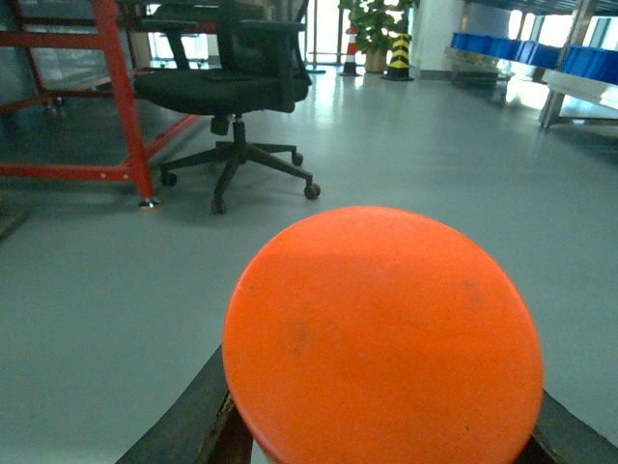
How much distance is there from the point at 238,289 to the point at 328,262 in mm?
16

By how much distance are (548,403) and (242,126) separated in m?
1.604

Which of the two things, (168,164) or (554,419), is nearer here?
(554,419)

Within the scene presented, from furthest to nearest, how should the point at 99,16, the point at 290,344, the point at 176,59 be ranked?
the point at 176,59, the point at 99,16, the point at 290,344

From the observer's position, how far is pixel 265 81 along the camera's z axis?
4.274 feet

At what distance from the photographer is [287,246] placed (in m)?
0.067

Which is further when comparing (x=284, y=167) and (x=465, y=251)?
(x=284, y=167)

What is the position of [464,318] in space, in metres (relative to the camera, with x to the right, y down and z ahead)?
(0.024, 0.012, 0.061)

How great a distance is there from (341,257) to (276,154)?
6.453 ft

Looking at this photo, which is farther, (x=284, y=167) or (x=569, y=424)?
(x=284, y=167)

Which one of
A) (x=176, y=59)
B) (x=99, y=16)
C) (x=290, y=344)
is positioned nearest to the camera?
(x=290, y=344)

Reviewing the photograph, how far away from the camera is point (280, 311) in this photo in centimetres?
6.2

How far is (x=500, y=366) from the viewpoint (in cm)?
6.0

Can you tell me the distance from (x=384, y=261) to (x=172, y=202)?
1.547 meters

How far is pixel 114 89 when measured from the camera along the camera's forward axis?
1224mm

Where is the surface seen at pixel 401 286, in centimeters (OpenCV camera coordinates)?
(1.4, 0.7, 6.2)

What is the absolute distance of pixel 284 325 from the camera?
6.2 cm

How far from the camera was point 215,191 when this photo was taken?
1.380 m

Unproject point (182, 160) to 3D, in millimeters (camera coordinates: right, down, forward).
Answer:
(-547, -325, 1591)

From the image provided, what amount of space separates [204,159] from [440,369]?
5.395ft

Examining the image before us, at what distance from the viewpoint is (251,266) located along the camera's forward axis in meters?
0.067

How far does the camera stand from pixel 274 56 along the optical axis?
4.967 feet
